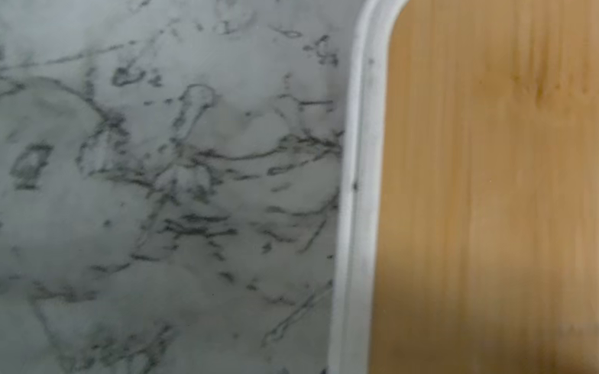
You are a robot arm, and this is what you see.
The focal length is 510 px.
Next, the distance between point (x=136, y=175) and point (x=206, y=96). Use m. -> 0.021 meters
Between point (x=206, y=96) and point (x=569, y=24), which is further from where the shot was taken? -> Point (x=206, y=96)
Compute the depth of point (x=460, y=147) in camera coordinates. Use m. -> 0.070 meters
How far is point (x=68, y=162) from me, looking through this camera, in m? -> 0.130 meters
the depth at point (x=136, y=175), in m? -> 0.131 meters
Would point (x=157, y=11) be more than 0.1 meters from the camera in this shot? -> Yes
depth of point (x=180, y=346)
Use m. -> 0.132 meters
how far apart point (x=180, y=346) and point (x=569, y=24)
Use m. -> 0.104 meters
